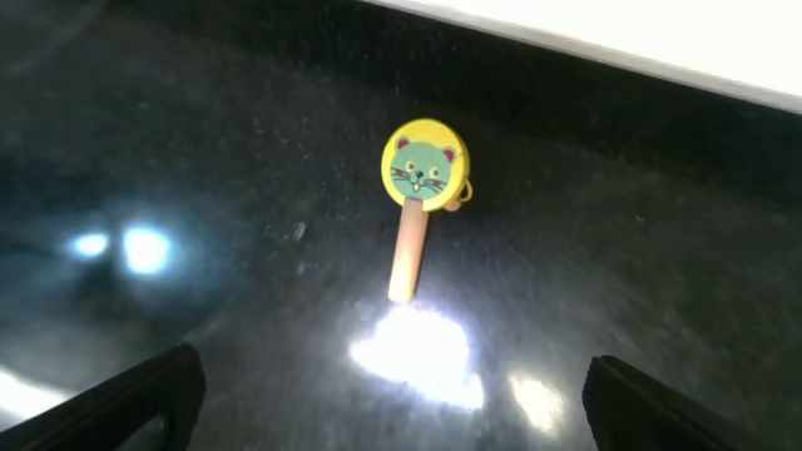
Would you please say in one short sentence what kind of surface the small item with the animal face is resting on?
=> It is resting on a dark, shiny surface.
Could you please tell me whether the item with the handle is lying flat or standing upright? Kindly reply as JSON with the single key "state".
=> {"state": "lying flat"}
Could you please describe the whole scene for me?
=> A small toy with a round yellow head, a cat face and a wooden-looking handle lies on a dark, glossy surface. Bright light reflections show on the surface, and a white area is visible at the upper right. Two dark gripper fingers reach in from the bottom corners.
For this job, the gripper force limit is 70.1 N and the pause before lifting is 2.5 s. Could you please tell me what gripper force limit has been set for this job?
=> 70.1 N
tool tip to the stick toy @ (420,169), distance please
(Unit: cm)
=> 13 cm.
